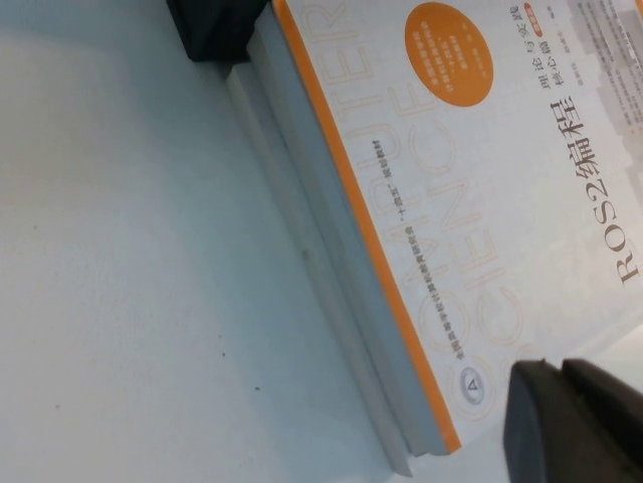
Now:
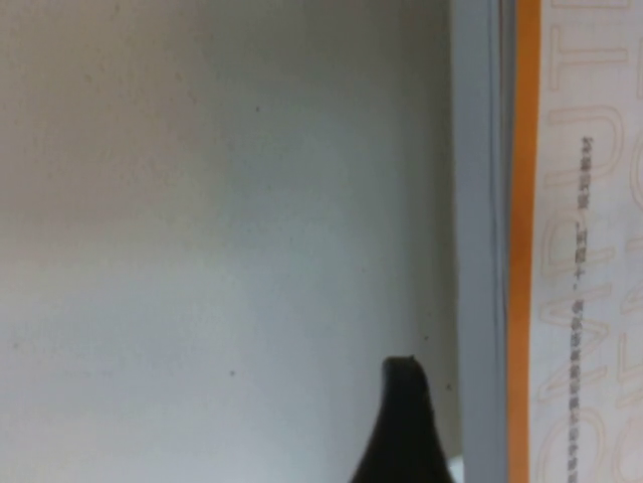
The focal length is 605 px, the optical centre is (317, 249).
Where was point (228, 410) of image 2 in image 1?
[60, 438]
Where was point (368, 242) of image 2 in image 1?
[150, 293]
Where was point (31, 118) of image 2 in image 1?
out of view
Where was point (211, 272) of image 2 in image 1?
[21, 338]
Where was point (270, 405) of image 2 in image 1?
[96, 429]
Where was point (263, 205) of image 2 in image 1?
[54, 285]
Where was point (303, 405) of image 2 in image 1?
[127, 424]
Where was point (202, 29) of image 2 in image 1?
out of view
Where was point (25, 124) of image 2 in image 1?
out of view
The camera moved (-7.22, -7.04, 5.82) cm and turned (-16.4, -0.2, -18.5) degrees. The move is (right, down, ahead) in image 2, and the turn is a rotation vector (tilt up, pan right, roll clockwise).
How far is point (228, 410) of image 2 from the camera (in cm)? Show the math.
Match in image 1: (60, 438)
Lens distortion: small
Corrected for the turn = (60, 438) rotated by (16.4, 0.2, 18.5) degrees = (51, 175)
Parallax in y = 175 − 410 = -235 px
Pixels from centre = 175 − 249 = -74 px
Depth = (focal length × move down − pixels from centre × move ahead) / parallax = (605 × (-7.04) − (-74) × 5.82) / (-235) = (-4259.2 − (-430.68)) / (-235) = -3828.52 / (-235) = 16.3 cm
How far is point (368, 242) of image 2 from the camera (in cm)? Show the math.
Match in image 1: (150, 293)
Lens distortion: small
Corrected for the turn = (150, 293) rotated by (16.4, 0.2, 18.5) degrees = (170, 63)
Parallax in x = 170 − 368 = -198 px
Pixels from centre = 170 − 317 = -147 px
Depth = (focal length × move right − pixels from centre × move ahead) / parallax = (605 × (-7.22) − (-147) × 5.82) / (-198) = (-4368.1 − (-855.54)) / (-198) = -3512.56 / (-198) = 17.7 cm
